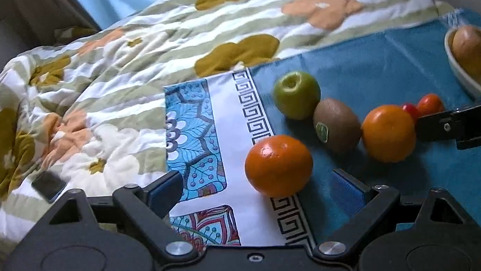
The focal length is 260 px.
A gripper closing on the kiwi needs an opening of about 57 mm.
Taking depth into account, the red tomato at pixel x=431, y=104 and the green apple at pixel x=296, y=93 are 157 mm apart.
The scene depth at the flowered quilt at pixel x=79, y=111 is 740 mm.
